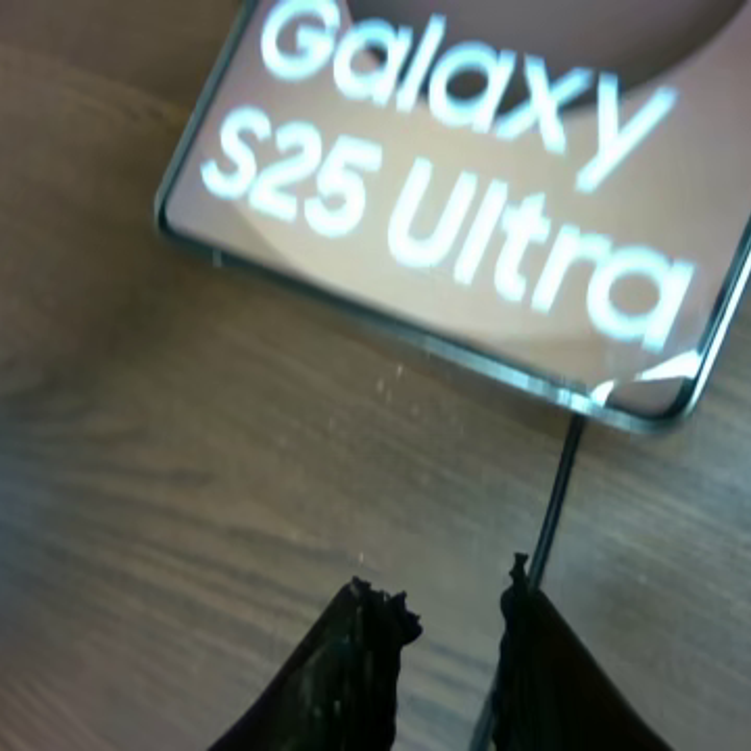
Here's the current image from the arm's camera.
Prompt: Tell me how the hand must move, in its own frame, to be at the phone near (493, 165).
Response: 0.004 metres to the right, 0.060 metres up, 0.012 metres forward.

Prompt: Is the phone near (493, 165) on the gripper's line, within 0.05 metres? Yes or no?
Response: No.

